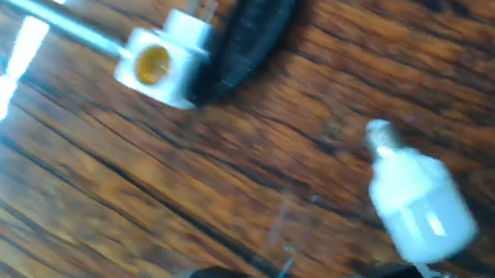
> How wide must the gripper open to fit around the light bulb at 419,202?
Maybe 5.1 centimeters.
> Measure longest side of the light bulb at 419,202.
Best guess, 9.6 centimeters.
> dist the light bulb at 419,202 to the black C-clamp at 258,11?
It's about 16.5 centimeters.
